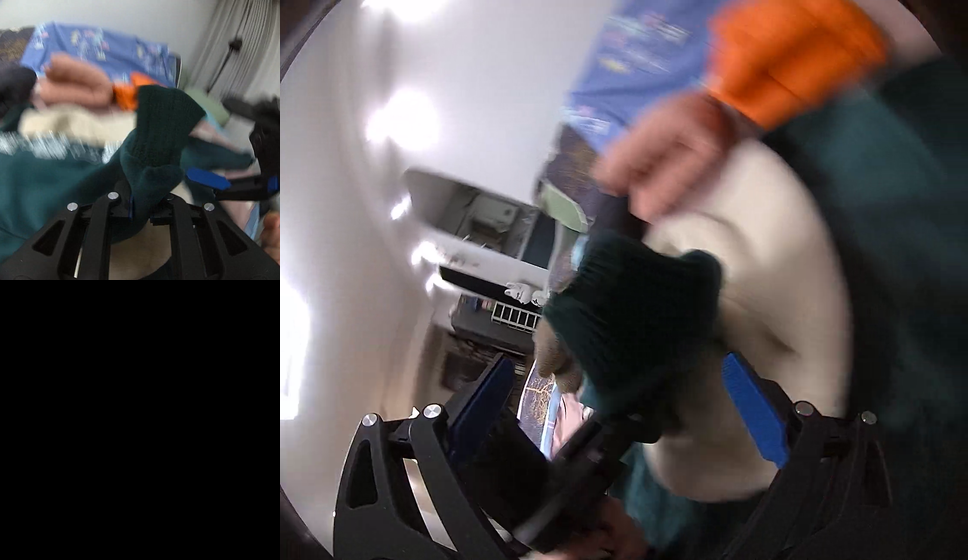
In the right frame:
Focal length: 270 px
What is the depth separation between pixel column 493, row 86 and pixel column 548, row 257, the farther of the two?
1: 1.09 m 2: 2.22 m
2
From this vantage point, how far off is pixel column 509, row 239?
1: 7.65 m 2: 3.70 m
2
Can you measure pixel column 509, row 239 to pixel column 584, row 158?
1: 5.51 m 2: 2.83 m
2
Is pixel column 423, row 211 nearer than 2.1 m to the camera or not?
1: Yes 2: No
2
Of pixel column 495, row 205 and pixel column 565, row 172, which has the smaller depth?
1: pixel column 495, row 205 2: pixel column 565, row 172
2
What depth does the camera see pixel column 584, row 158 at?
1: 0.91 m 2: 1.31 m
2
